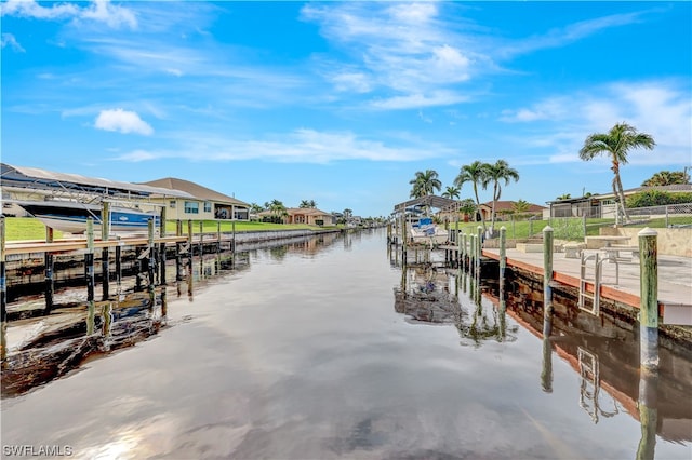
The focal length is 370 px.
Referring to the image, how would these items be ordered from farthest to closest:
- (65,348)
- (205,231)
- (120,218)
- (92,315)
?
(205,231) → (120,218) → (92,315) → (65,348)

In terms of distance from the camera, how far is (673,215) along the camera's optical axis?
52.3 feet

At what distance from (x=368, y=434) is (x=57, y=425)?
13.6ft

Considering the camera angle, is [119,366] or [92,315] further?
[92,315]

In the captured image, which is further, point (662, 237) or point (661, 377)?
point (662, 237)

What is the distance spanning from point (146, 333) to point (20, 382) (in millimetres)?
2914

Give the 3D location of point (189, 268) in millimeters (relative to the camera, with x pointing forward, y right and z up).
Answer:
(21703, -9187, -2257)

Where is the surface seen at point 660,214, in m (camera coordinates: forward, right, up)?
(19.56, 16.65, 0.83)

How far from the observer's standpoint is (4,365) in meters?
6.85

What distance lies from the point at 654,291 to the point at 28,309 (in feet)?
51.3

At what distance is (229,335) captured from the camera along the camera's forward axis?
886cm

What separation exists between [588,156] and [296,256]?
21.1m

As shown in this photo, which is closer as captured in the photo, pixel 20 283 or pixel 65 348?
pixel 65 348

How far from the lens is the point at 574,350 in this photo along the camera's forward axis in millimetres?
7969

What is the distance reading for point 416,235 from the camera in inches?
1141

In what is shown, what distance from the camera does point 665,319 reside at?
20.2 ft

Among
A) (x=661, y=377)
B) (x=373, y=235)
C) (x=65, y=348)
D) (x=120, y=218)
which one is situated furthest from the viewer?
(x=373, y=235)

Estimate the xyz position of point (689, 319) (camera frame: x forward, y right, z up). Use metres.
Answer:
(6.06, 5.64, -1.47)

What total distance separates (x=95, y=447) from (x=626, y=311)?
39.0 feet

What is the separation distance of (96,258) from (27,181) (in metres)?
6.47

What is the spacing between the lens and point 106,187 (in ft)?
57.5

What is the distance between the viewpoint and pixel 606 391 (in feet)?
19.7

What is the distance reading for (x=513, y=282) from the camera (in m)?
17.7
